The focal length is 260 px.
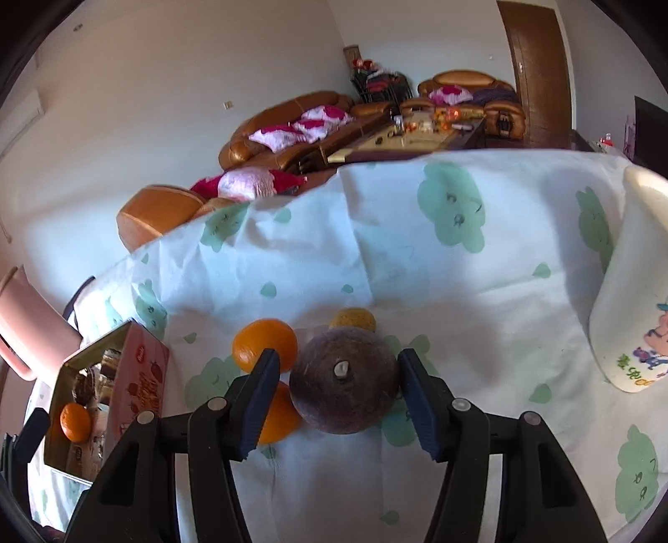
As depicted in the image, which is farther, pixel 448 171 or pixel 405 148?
pixel 405 148

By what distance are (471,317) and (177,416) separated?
6.07 inches

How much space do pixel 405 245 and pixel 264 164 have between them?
192.0 cm

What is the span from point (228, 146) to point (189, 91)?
800mm

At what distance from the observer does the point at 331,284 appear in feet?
0.545

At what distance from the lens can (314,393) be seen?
9.6 centimetres

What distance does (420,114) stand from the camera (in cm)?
172.1

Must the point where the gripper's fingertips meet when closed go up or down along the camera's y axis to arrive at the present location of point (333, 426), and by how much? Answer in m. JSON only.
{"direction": "down", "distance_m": 0.021}

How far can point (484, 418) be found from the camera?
0.208ft

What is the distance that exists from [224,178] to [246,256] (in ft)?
4.184

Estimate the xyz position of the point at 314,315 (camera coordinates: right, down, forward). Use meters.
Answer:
(-0.015, 0.019, 0.173)

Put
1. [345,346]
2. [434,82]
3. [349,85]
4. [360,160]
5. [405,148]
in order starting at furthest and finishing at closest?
[349,85]
[434,82]
[360,160]
[405,148]
[345,346]

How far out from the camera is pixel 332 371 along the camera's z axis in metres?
0.095

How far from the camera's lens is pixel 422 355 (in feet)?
0.437

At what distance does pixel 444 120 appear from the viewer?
141.0 cm

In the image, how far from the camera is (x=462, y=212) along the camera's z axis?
5.62 inches

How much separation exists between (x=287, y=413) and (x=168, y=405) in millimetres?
118

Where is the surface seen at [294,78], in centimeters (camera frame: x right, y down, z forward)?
(-54.2, -267.3, 243.4)

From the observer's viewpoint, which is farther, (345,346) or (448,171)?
(448,171)

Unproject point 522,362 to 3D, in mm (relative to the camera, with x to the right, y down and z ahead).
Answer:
(101, 41, 108)

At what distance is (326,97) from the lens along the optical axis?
262.7cm

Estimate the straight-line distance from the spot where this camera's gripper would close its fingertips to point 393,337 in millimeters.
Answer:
37

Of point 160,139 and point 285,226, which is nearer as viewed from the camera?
point 285,226

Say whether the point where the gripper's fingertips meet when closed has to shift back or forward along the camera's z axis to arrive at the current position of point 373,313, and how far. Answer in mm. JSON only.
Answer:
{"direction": "forward", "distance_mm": 33}

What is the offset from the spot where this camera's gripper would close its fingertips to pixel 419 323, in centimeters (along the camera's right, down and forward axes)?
(4.8, -1.5, 1.8)

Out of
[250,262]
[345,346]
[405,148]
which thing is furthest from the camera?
[405,148]

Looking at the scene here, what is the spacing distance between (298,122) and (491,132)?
2117 millimetres
